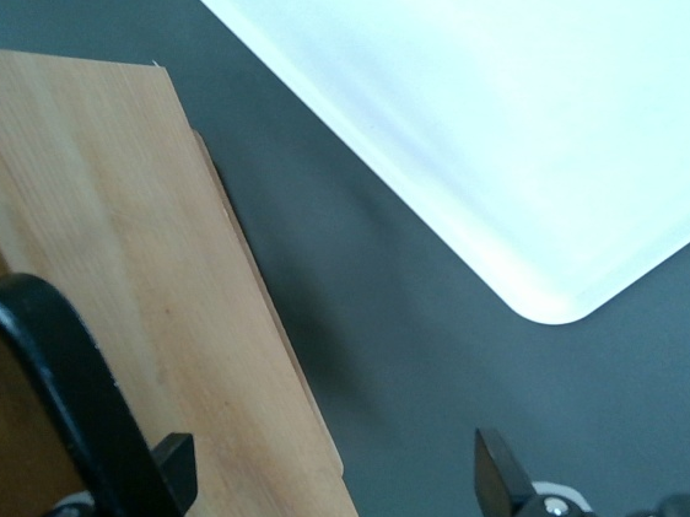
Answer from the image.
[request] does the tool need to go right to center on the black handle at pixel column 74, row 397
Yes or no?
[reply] no
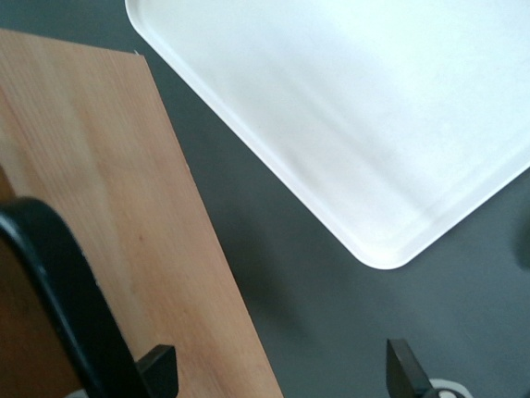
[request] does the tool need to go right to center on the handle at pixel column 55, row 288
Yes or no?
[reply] no
